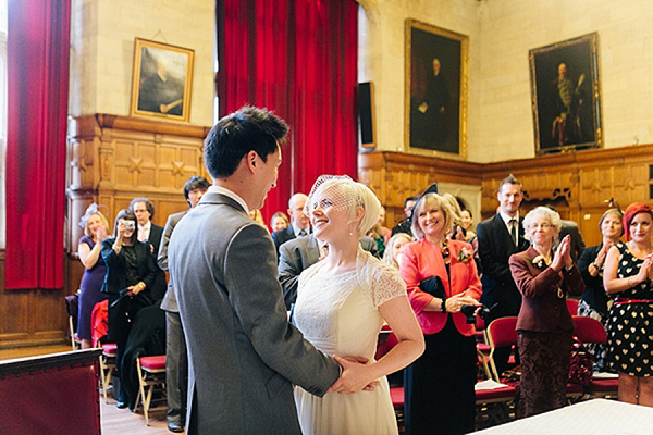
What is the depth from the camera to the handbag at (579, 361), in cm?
454.3
